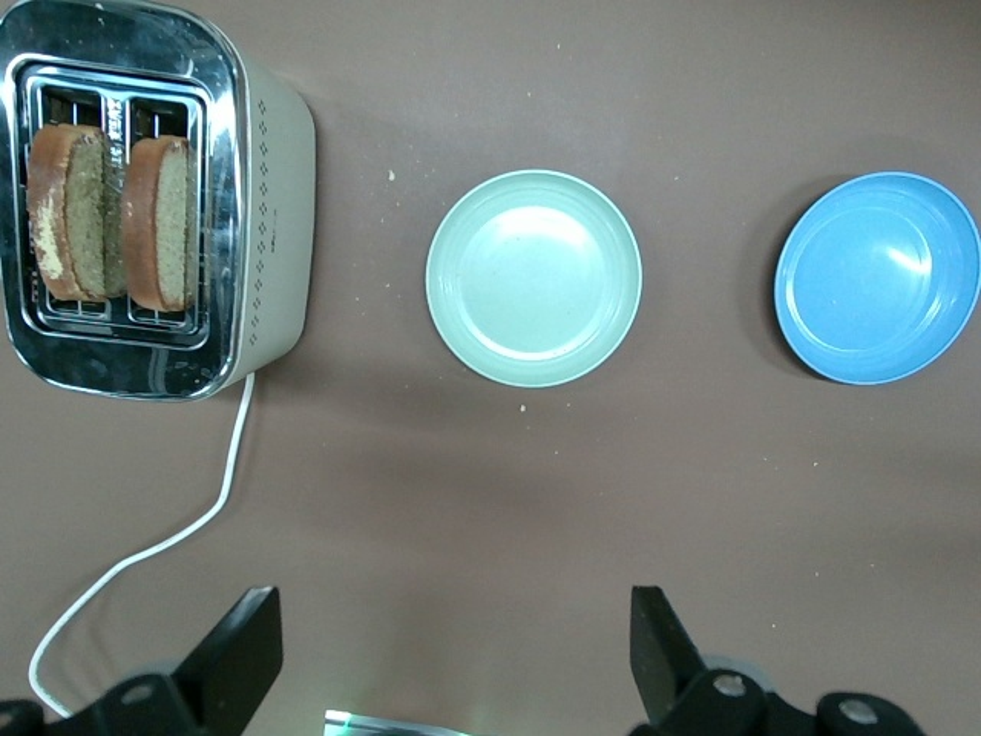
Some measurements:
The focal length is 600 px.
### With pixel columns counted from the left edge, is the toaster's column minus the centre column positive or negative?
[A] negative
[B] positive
A

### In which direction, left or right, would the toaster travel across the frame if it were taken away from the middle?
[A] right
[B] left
B

